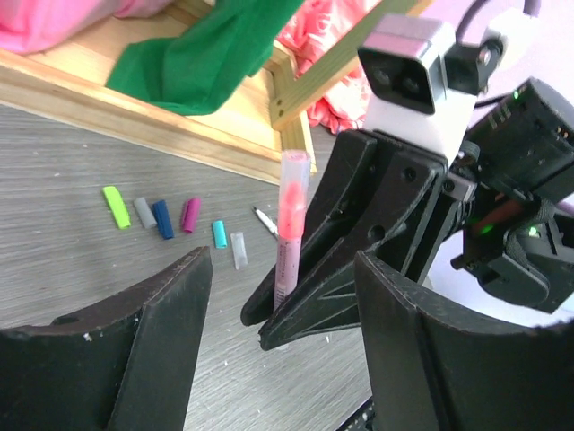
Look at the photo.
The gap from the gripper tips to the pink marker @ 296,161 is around 4.1 cm.
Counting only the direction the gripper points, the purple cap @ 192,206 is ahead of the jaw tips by 17.1 cm.
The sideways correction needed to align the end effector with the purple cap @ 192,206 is 10.3 cm to the left.
